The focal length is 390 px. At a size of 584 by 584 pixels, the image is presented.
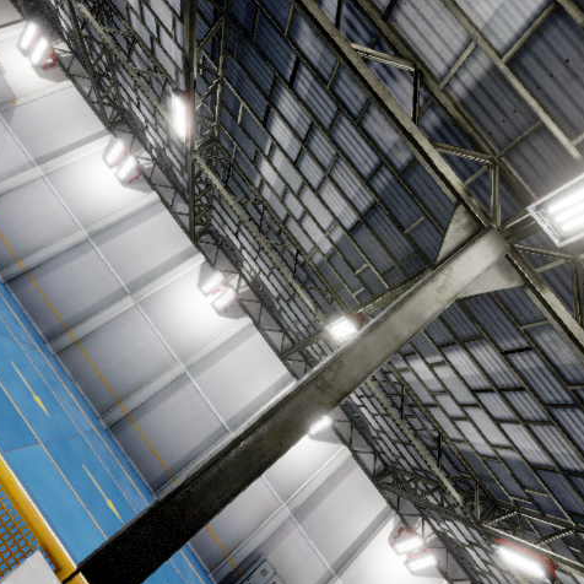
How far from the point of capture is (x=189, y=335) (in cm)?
1908

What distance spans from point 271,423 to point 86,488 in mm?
9510

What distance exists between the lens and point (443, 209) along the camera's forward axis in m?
7.54

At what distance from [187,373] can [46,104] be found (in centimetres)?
1571

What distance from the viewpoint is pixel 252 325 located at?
1992 cm

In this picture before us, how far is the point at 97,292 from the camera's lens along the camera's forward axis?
18635 mm

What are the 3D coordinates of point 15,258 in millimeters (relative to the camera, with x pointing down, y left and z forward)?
(-1541, 12673, 18213)

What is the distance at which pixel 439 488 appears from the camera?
15187 mm

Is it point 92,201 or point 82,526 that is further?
point 92,201

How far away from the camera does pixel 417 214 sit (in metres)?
8.15

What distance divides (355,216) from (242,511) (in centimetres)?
1447

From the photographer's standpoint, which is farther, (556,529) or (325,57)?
(556,529)

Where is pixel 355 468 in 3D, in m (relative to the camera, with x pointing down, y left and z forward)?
(8.65, -3.11, 19.19)

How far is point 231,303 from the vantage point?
65.4 feet

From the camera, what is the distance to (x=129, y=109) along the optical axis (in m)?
20.0

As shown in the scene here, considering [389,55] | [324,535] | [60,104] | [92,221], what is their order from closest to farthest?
[389,55], [324,535], [92,221], [60,104]

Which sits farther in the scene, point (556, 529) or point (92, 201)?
point (92, 201)

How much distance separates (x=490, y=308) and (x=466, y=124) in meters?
3.82

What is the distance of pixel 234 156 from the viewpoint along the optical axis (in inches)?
527

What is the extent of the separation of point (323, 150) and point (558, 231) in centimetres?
617

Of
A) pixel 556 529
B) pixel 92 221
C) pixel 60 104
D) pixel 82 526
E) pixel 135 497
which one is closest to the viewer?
pixel 82 526

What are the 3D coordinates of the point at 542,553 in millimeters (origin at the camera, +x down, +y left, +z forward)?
(6623, -6345, 9798)

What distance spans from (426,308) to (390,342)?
0.68m
